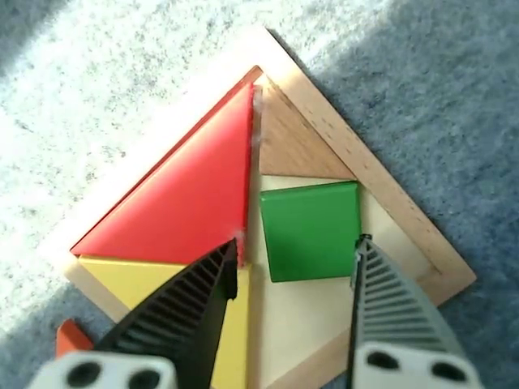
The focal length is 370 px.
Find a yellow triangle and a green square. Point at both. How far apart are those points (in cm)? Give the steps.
Yellow triangle: at (132, 279), depth ≈ 14.6 cm
Green square: at (310, 222), depth ≈ 13.2 cm
Gap in the image plane ≈ 7.3 cm
Depth gap = 14.6 - 13.2 = 1.4 cm
Distance = √(gap in the image plane² + depth gap²) = √(7.3² + 1.4²) = 7.4 cm
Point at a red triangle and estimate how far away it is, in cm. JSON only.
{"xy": [188, 207], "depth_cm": 13.6}
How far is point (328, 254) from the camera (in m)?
0.134
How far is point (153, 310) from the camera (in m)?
0.092
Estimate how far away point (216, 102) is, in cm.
12.7
